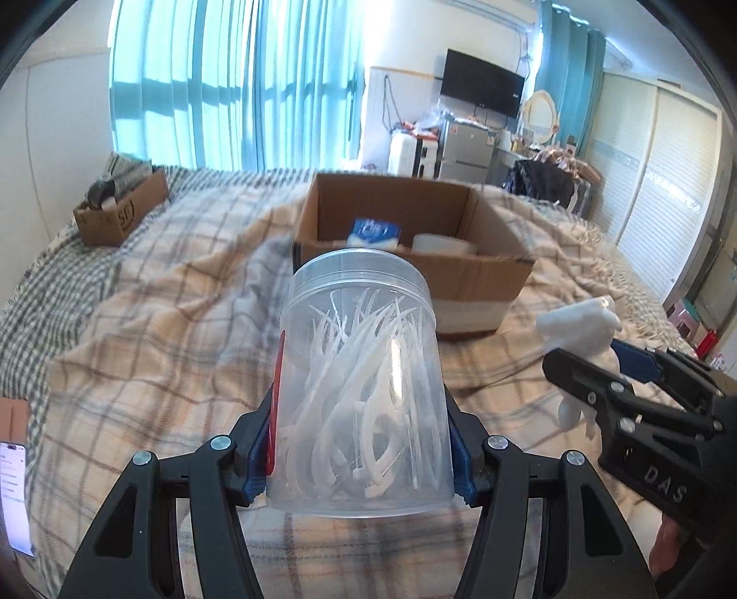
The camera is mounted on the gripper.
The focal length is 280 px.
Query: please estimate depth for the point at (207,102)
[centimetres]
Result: 106.0
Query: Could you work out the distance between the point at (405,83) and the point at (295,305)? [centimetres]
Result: 239.0
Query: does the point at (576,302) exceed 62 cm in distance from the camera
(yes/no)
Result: No
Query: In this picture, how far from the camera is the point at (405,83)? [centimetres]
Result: 162.9
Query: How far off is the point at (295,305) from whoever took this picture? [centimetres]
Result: 9.5
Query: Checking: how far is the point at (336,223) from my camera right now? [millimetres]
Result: 379
